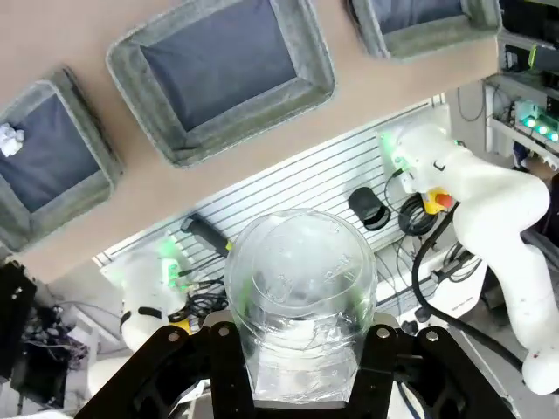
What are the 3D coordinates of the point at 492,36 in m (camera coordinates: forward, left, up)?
(0.435, -0.390, 0.332)

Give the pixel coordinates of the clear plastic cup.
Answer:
[300, 280]

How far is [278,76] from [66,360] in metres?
2.644

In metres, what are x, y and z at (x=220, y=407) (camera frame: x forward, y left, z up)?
(0.074, 0.017, -0.053)

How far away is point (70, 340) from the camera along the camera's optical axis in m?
1.903

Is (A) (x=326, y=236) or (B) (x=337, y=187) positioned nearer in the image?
(A) (x=326, y=236)

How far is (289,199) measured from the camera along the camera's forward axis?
81.4 centimetres

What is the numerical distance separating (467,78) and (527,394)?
231.2 cm

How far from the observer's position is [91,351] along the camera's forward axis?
1719 mm

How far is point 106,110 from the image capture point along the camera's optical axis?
0.442m

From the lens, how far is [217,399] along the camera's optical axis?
76 mm

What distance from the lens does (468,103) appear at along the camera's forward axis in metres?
1.660

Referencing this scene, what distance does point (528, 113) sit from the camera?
5.655 feet

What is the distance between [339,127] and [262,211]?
32.7 centimetres

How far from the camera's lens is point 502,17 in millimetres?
1155

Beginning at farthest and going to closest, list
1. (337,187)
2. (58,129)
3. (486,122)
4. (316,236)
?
1. (486,122)
2. (337,187)
3. (58,129)
4. (316,236)

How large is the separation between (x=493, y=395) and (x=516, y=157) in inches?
103.61

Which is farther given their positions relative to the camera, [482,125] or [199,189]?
[482,125]
